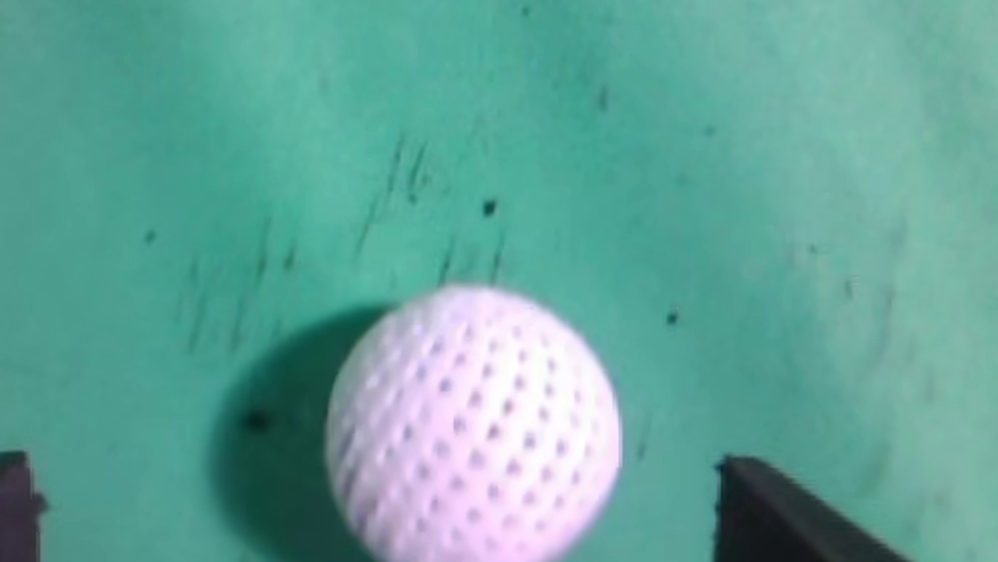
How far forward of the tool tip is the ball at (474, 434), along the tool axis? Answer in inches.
0.4 in.

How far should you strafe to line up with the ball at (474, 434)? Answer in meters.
0.015 m right.

